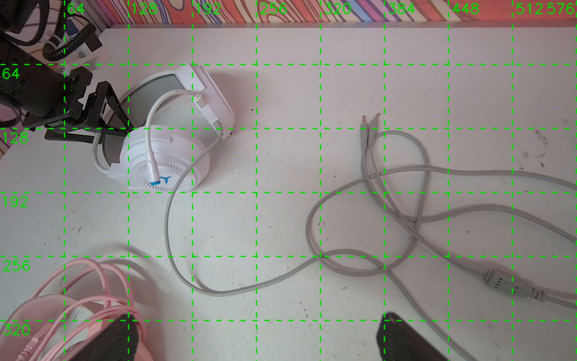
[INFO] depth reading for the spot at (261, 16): 48 cm
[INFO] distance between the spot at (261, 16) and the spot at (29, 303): 53 cm
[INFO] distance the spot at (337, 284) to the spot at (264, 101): 25 cm
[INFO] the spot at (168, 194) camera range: 33 cm
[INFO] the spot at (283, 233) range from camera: 28 cm
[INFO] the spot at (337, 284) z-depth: 25 cm
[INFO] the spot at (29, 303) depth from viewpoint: 24 cm
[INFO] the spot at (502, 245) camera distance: 25 cm
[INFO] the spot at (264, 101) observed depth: 37 cm
